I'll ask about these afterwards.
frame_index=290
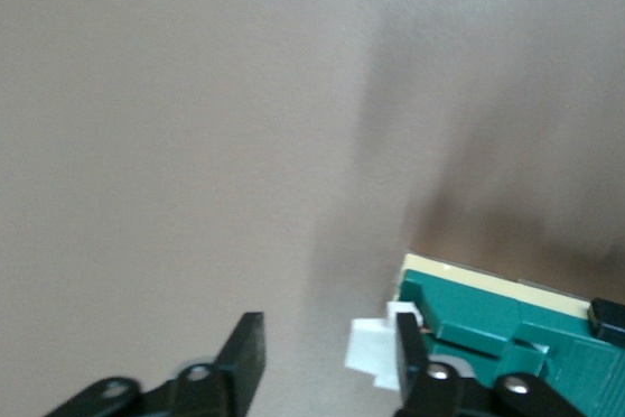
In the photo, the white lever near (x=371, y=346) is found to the right of the gripper.
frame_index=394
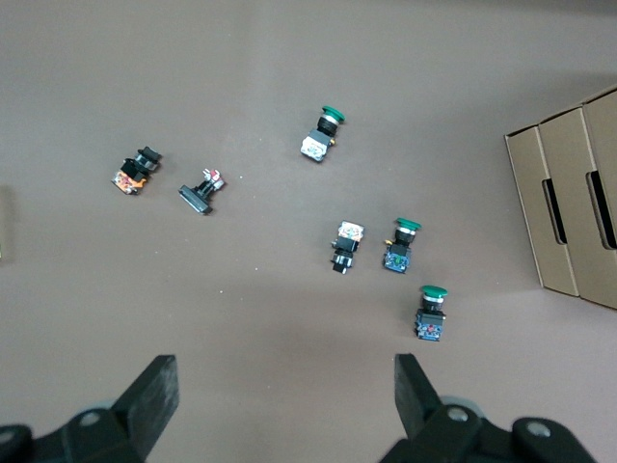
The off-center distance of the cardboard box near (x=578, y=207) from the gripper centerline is 13.0 inches right.
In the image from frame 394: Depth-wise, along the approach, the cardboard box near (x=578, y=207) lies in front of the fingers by 10.9 inches.
